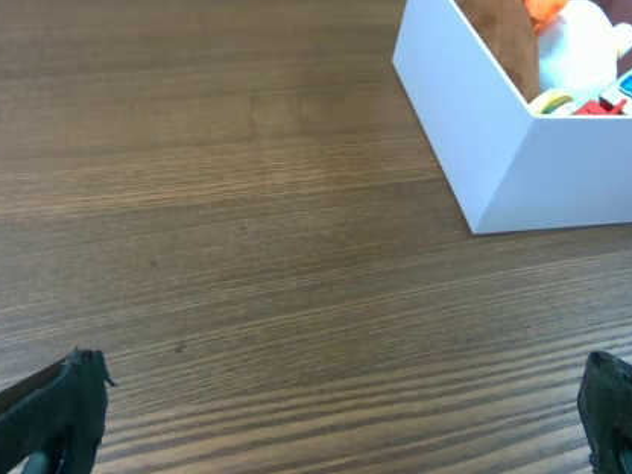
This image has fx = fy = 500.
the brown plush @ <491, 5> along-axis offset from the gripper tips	28.1 centimetres
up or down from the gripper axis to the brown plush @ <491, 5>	up
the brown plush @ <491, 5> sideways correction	right 9.7 centimetres
